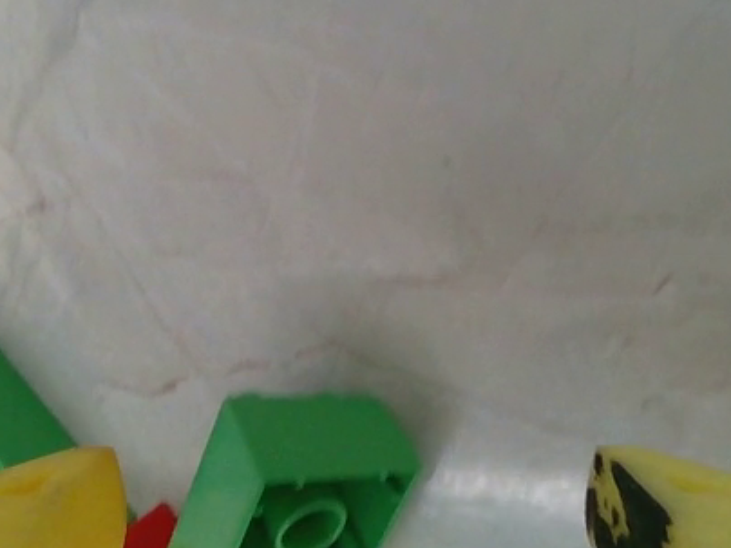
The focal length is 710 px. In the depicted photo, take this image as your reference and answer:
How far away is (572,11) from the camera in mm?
108

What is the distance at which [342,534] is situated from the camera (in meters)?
0.136

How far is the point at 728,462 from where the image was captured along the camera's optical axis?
114mm

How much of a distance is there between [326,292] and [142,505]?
7.9 centimetres

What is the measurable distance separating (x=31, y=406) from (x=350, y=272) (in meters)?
0.100

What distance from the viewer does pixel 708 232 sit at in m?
0.107

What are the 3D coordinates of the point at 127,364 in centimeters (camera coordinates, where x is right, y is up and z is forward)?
(-5.6, -2.1, 16.7)

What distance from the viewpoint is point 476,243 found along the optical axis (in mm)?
123

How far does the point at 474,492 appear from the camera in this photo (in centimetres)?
13.4

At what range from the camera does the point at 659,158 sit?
10.7 cm

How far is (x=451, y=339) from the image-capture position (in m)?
0.129

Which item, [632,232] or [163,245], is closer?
[632,232]

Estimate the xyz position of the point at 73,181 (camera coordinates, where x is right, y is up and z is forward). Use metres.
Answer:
(-0.068, 0.021, 0.162)

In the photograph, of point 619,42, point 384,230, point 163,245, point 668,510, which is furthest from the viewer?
point 163,245

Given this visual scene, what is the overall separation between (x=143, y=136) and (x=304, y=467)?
0.080 meters

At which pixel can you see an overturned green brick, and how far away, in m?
(288, 529), 0.125 m

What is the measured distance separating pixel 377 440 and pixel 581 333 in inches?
1.55

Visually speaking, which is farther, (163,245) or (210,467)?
(163,245)
